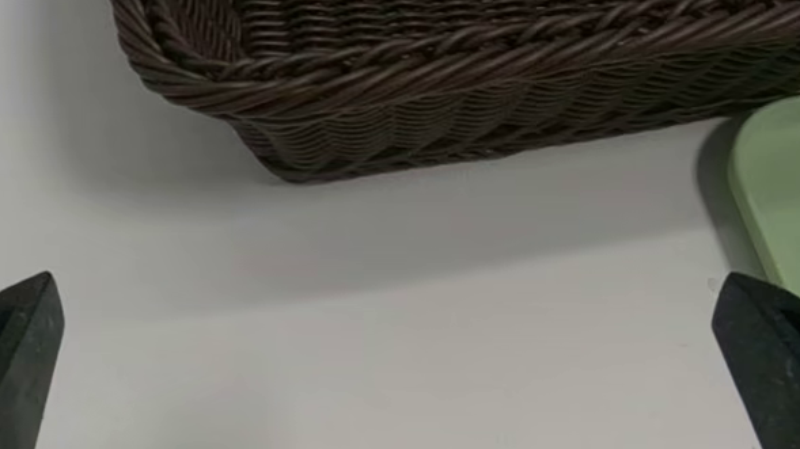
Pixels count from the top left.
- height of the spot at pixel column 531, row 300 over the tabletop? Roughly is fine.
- 0 centimeters
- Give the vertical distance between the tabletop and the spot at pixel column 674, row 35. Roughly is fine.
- 10 centimeters
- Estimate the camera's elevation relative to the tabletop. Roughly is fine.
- 29 centimeters
